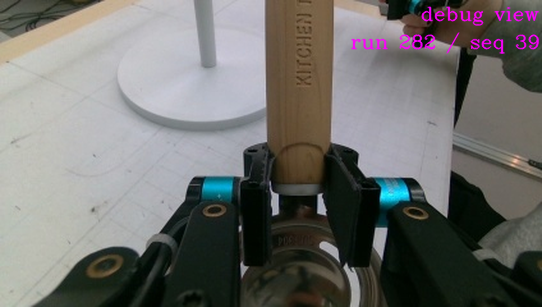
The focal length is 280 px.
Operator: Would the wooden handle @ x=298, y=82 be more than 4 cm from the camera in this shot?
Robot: yes
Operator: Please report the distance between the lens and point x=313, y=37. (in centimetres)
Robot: 9 cm
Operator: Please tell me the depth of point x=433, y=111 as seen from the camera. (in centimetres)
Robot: 33 cm
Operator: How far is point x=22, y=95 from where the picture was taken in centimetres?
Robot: 30 cm
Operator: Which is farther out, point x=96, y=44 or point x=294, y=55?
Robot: point x=96, y=44
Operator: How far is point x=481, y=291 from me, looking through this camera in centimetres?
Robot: 5 cm
